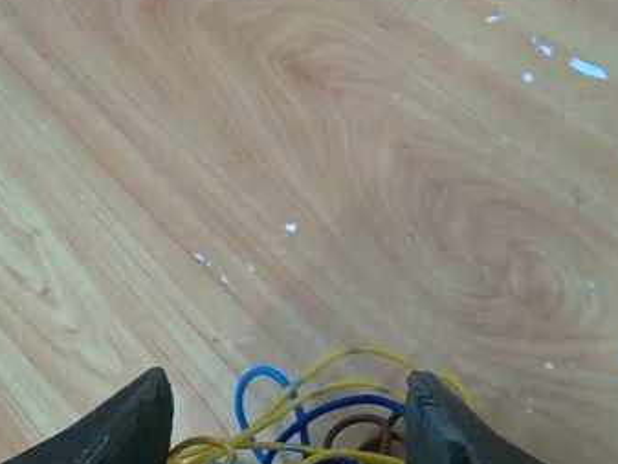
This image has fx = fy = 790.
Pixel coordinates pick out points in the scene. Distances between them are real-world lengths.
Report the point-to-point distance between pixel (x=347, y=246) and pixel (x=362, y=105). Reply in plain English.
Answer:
From pixel (x=347, y=246) to pixel (x=362, y=105) it is 3.6 cm.
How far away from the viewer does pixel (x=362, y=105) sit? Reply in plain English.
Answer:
Looking through the camera, pixel (x=362, y=105) is about 20.0 cm away.
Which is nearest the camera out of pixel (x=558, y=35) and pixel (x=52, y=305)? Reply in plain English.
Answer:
Of pixel (x=558, y=35) and pixel (x=52, y=305), the one in front from the camera's view is pixel (x=558, y=35).
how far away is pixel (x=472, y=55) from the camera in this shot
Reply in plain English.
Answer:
Relative to the camera, pixel (x=472, y=55) sits at a depth of 19.3 cm.
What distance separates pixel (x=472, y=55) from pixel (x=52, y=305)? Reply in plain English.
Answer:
The estimated distance from pixel (x=52, y=305) to pixel (x=472, y=55) is 13.0 cm.
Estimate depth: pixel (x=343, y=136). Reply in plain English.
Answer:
Looking through the camera, pixel (x=343, y=136) is about 20.0 cm away.
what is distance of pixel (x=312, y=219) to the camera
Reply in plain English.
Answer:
The distance from the camera to pixel (x=312, y=219) is 19.7 cm.
